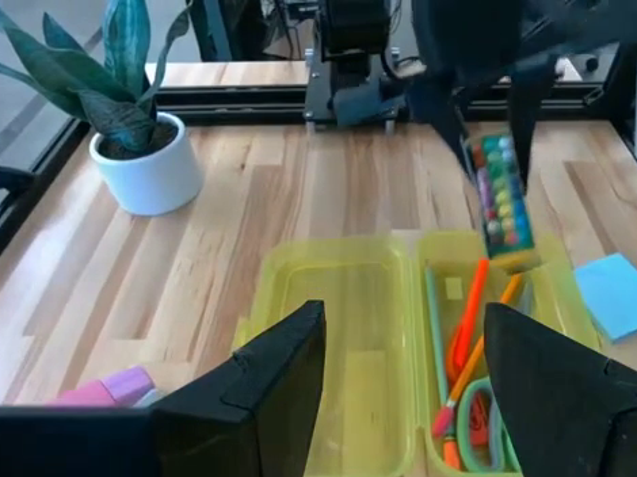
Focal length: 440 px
- Euclidean distance, fingertips → the plant pot @ column 155, row 182? (in centimetres) Roughly is fine. Don't use digits.
- Forty-four centimetres.
